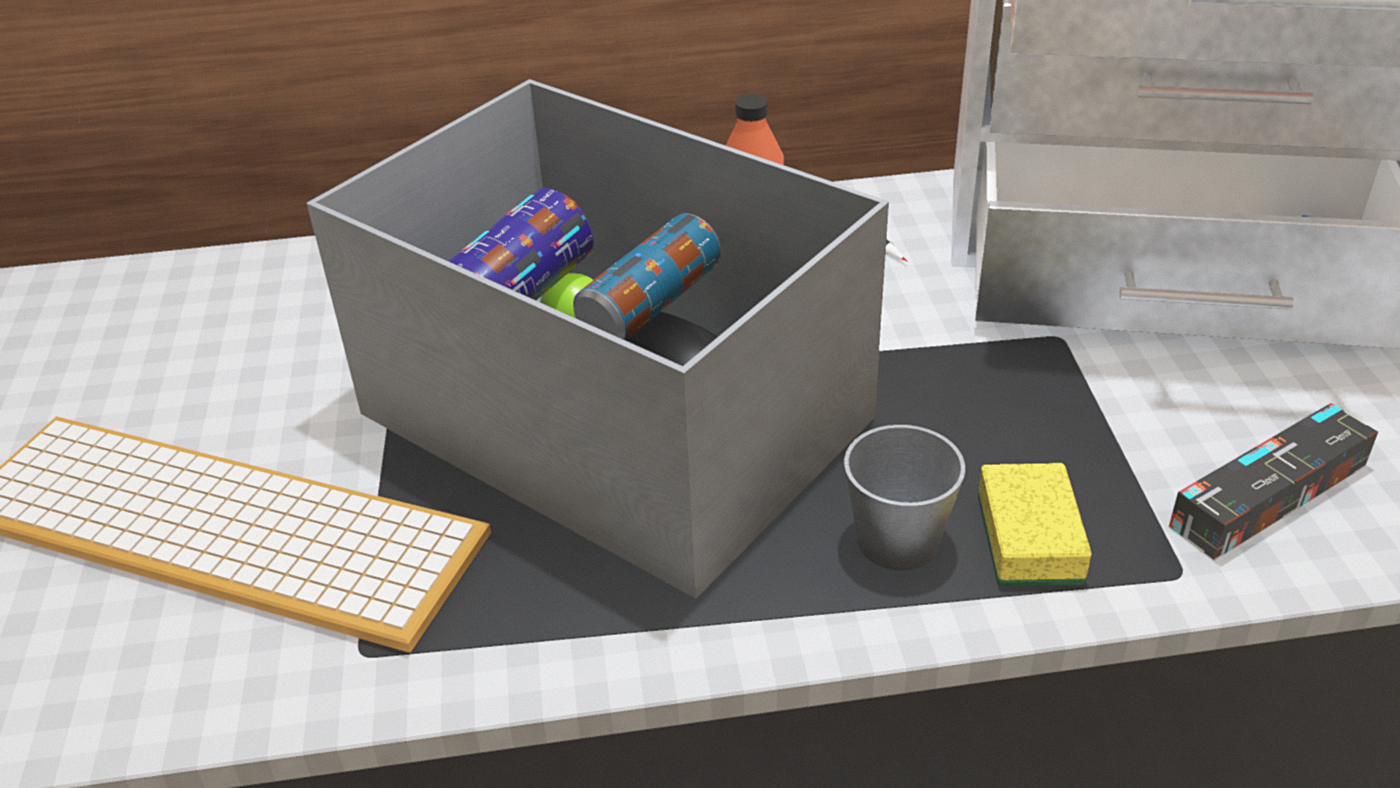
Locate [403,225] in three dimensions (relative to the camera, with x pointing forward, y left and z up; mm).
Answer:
(1146, 256, 145)

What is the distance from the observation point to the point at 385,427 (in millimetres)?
1180

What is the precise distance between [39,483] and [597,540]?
477 millimetres

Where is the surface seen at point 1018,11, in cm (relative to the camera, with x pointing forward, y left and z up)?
(101.9, -24.4, 29.3)

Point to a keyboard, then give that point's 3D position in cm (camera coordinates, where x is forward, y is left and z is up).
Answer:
(237, 531), at (106.1, 36.9, -11.0)

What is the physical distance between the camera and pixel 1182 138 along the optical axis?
3.970ft

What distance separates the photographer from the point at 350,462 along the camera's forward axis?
1148 mm

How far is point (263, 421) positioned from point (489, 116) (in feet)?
1.118

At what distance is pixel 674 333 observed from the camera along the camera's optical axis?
1168mm

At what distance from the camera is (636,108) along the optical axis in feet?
5.117

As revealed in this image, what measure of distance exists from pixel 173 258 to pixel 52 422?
0.285 metres

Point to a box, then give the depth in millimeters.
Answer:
[1271,480], 1037 millimeters

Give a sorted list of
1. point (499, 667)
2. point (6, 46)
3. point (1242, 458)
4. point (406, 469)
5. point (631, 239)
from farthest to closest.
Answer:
1. point (6, 46)
2. point (631, 239)
3. point (406, 469)
4. point (1242, 458)
5. point (499, 667)

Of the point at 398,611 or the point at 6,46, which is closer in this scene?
the point at 398,611

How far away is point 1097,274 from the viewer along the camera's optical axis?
3.924ft

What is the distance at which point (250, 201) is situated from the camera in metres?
1.563

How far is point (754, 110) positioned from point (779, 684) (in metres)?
0.538

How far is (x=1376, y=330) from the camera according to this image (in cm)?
118.8
